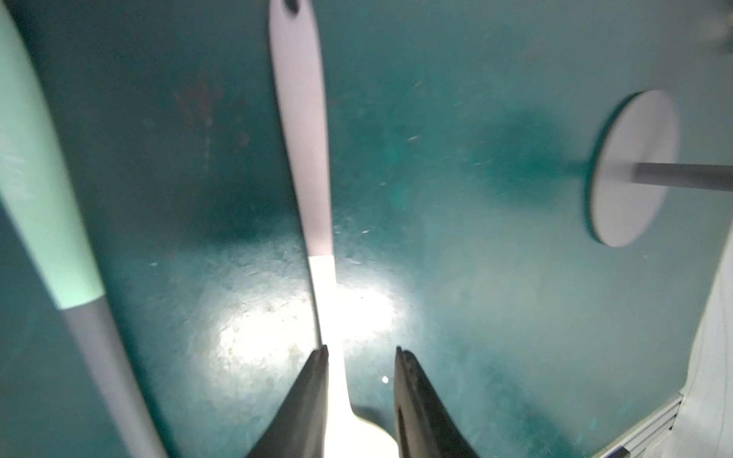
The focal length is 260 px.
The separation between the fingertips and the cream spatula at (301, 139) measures 10 centimeters.
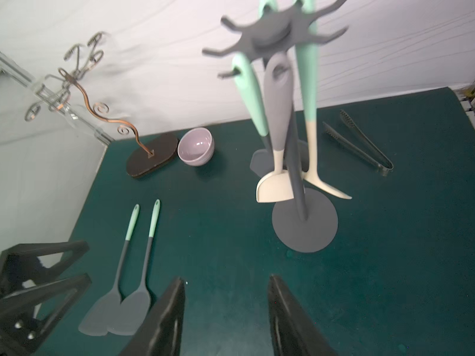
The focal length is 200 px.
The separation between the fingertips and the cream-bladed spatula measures 15 centimeters.
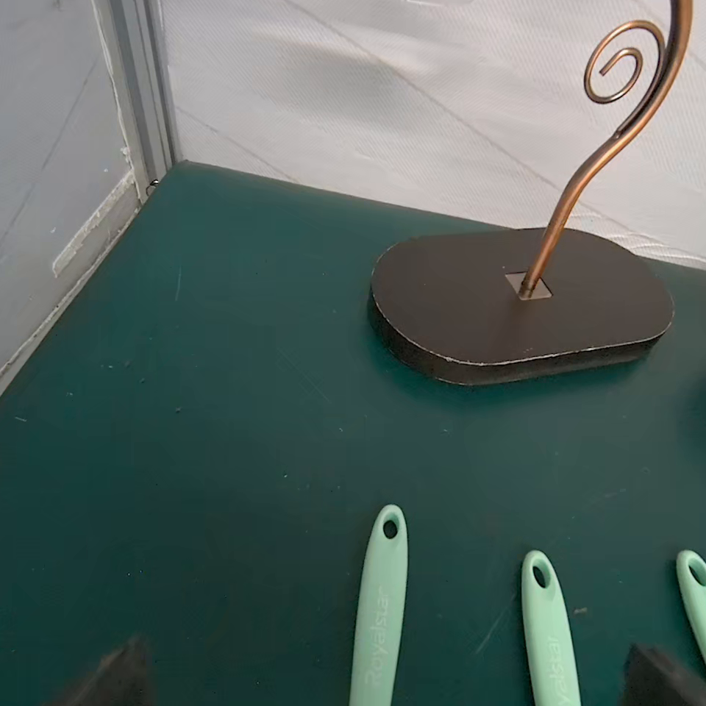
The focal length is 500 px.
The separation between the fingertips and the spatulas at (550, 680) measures 13 centimeters.
